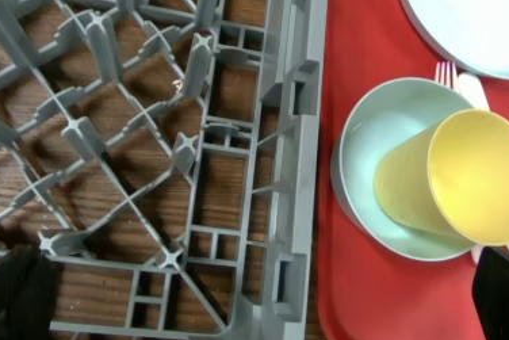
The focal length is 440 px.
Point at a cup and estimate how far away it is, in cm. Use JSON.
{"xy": [458, 178], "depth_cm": 29.0}
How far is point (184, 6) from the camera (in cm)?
31.8
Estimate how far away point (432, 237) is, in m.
0.31
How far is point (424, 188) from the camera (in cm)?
24.4
